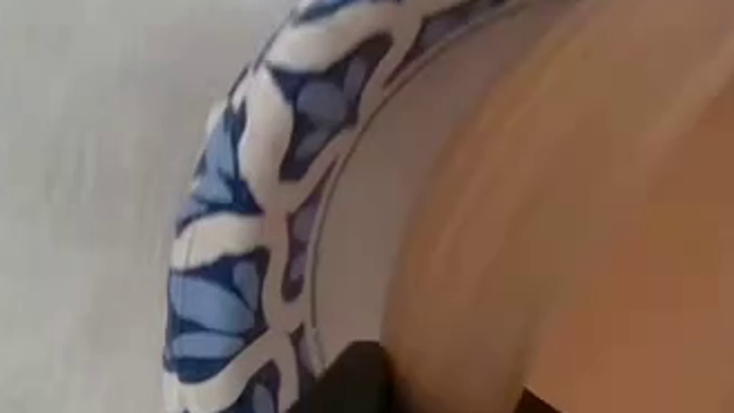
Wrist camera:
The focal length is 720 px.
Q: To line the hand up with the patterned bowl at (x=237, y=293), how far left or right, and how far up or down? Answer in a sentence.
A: Depth aside, aligning with the patterned bowl at (x=237, y=293) needs a move of 2.6 cm left and 0.8 cm up.
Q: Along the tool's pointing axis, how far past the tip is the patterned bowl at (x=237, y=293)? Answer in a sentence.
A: The remaining forward travel before the fingers are even with the patterned bowl at (x=237, y=293) is 1.1 cm.
